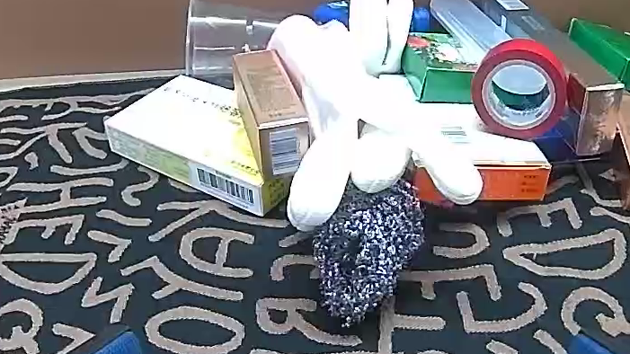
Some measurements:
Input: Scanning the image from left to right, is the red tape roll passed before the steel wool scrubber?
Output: no
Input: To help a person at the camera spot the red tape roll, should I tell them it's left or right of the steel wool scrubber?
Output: right
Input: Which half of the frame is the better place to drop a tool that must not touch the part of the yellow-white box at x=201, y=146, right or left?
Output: right
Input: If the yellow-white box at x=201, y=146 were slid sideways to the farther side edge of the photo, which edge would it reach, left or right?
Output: right
